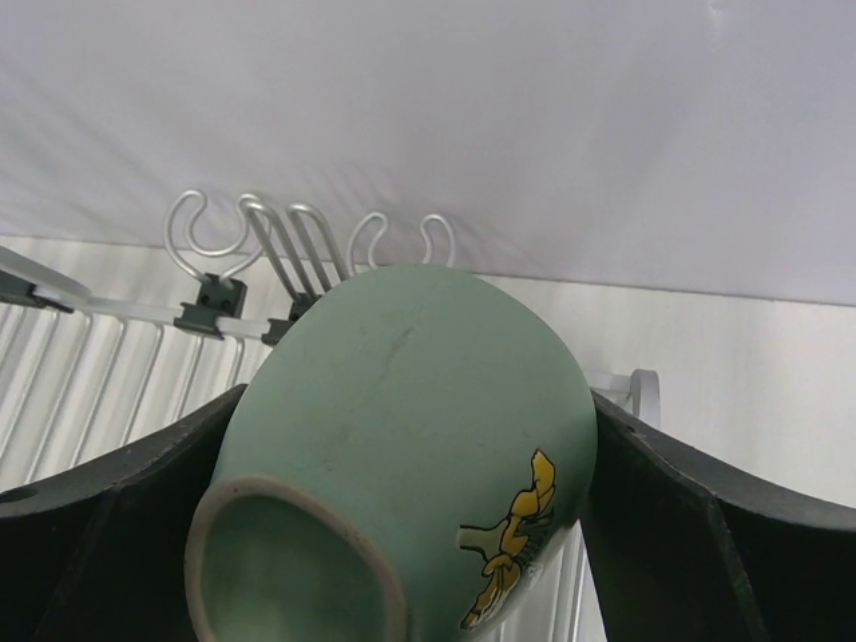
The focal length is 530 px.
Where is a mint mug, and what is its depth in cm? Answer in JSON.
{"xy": [403, 478], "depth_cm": 8.1}
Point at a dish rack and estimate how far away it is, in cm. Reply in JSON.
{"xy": [99, 371], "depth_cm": 31.9}
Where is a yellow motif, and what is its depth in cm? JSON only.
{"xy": [510, 545], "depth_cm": 8.8}
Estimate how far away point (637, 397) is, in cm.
16.8
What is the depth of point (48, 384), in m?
0.32
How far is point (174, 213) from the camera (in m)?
0.24
